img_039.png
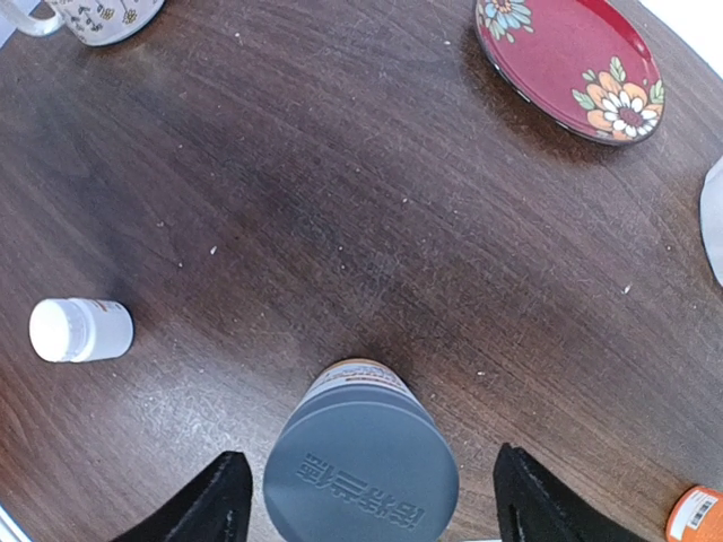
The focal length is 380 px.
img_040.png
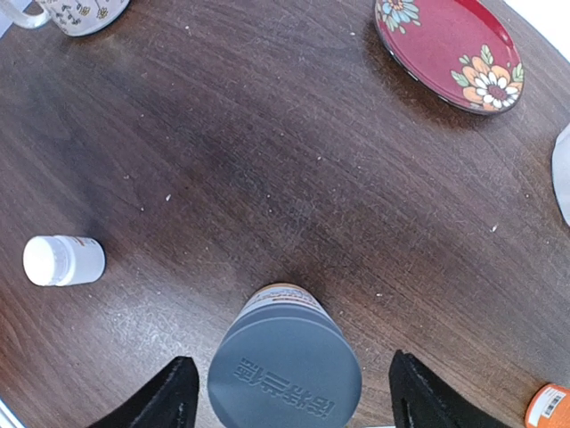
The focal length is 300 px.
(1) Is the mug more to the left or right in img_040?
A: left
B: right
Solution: A: left
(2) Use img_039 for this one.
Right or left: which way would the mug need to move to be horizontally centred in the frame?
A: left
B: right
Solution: B: right
